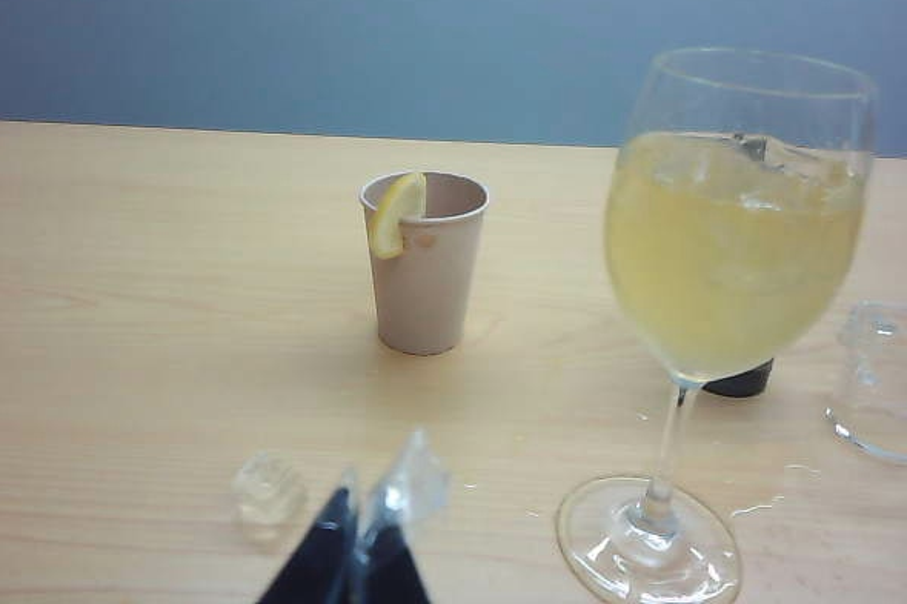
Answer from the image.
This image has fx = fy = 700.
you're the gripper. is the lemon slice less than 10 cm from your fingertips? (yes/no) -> no
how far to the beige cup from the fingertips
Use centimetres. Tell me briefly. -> The distance separating the beige cup from the fingertips is 29.3 cm.
